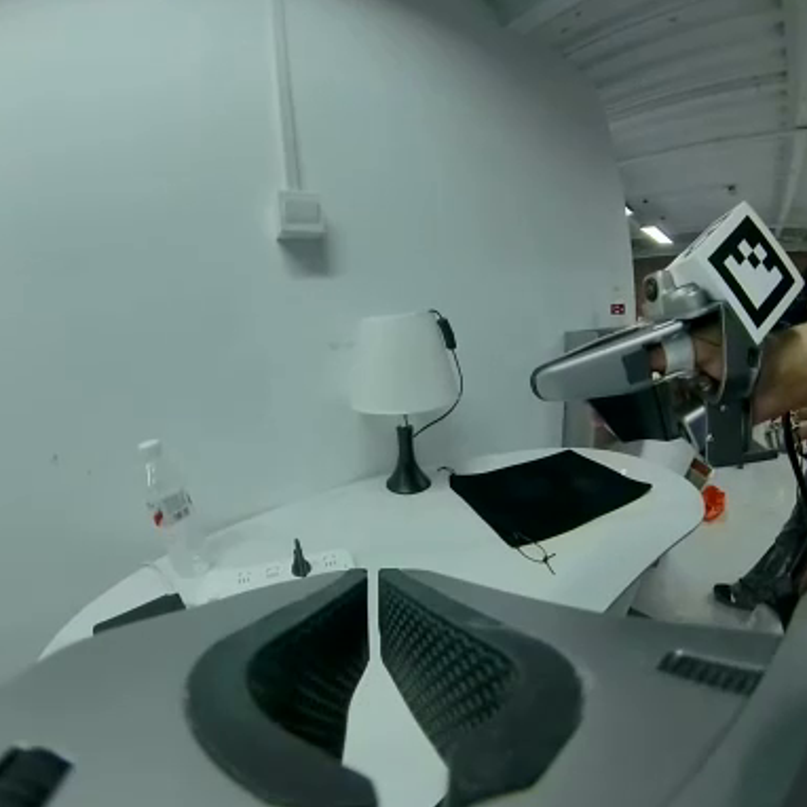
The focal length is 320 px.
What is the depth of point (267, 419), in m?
0.603
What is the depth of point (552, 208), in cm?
95.2
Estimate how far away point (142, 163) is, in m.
0.392
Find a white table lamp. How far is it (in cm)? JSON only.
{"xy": [404, 374], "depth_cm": 53.2}
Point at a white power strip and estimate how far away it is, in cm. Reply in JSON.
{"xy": [222, 582], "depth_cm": 40.2}
